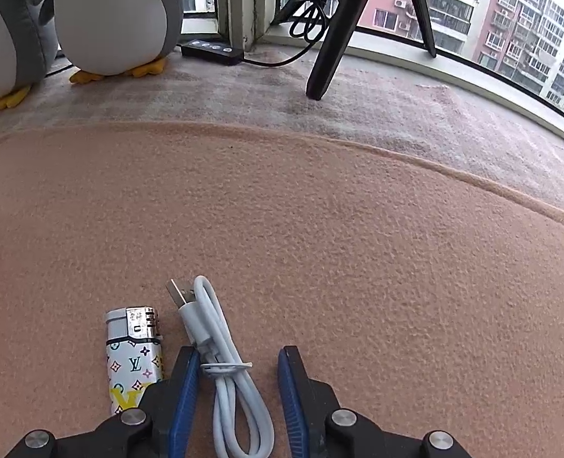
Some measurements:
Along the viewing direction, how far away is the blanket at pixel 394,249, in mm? 162 millimeters from the camera.
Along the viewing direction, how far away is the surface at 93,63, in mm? 244 millimeters from the camera.
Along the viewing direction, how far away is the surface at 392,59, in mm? 313 millimeters from the camera.
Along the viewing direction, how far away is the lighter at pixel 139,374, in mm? 103 millimeters from the camera.
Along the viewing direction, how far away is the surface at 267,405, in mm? 111 millimeters from the camera.
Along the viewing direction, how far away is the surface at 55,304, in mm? 125 millimeters from the camera.
